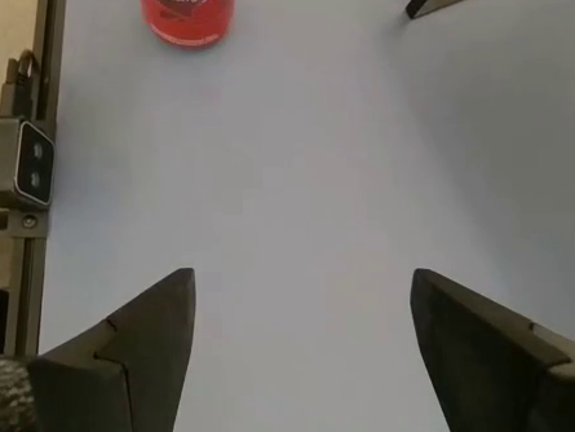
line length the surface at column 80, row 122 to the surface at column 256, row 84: 128mm
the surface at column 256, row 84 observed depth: 311mm
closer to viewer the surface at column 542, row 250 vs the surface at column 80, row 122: The surface at column 80, row 122
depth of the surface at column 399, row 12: 345mm
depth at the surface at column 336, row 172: 311mm
